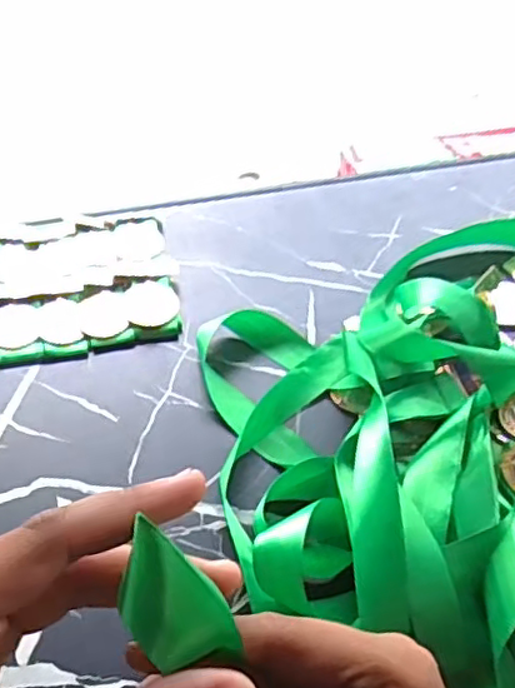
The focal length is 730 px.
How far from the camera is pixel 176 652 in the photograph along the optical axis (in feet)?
0.593

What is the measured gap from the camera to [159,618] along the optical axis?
0.180m

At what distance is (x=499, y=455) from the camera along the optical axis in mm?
436

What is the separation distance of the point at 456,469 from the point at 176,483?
0.770 feet

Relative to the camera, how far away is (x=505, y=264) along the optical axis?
0.564 meters

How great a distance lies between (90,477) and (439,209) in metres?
0.344

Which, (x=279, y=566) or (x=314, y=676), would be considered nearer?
(x=314, y=676)

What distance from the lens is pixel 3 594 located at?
166 millimetres

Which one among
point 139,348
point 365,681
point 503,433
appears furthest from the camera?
point 139,348

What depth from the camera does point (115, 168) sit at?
6.964ft

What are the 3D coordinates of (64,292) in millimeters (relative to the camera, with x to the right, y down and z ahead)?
(-135, -36, 509)

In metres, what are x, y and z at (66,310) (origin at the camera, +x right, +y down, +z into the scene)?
(-0.131, -0.023, 0.498)

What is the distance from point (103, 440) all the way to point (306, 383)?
130 mm

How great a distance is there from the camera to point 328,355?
472 mm

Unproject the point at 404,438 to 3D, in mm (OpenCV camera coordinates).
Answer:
(86, 58, 448)

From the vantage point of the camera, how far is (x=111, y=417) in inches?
17.57

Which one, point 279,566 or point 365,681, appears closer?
point 365,681

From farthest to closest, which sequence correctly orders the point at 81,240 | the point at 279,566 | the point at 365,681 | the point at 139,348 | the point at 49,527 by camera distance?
the point at 81,240 > the point at 139,348 > the point at 279,566 > the point at 365,681 > the point at 49,527

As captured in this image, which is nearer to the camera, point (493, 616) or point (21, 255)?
point (493, 616)

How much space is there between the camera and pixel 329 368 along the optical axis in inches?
18.46

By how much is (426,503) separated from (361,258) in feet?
0.743

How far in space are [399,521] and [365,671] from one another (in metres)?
0.151

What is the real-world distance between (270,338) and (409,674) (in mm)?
299
